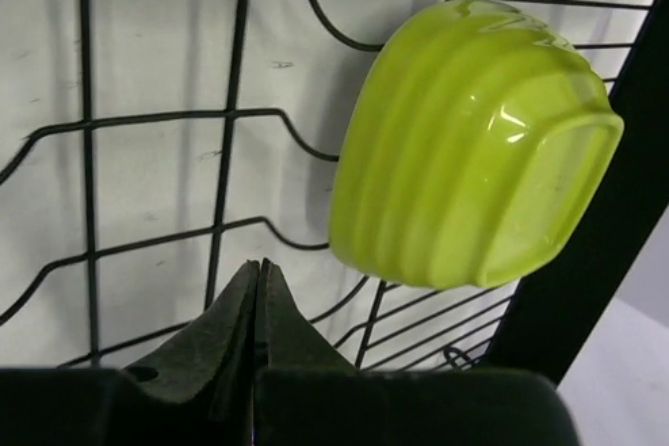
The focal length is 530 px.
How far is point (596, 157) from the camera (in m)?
0.184
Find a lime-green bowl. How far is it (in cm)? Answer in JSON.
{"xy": [465, 144], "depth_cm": 15.0}
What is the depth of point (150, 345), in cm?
19.9
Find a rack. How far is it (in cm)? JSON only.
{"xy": [84, 49], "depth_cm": 13.3}
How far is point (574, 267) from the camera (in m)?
0.314
